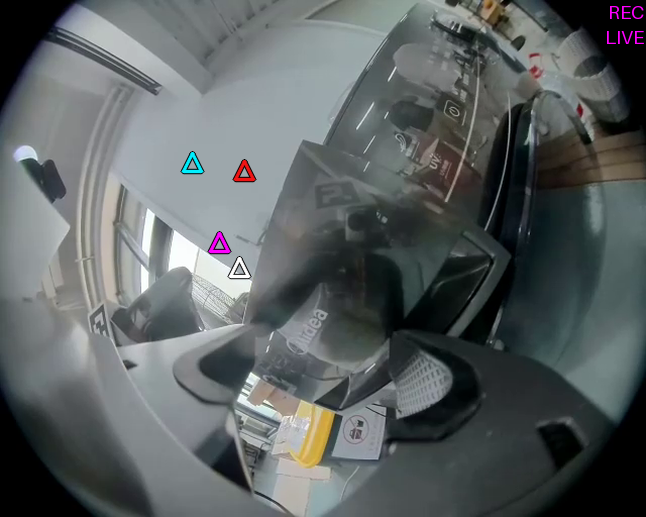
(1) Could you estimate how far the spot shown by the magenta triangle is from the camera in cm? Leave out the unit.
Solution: 92.1
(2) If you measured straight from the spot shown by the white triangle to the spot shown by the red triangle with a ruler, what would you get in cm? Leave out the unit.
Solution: 62.3
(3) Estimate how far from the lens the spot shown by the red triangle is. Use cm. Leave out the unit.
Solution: 82.7
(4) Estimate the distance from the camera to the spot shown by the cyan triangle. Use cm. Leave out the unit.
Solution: 84.6
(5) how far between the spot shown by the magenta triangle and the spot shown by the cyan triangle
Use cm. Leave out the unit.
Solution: 69.7
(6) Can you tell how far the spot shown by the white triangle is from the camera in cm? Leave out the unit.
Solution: 93.1
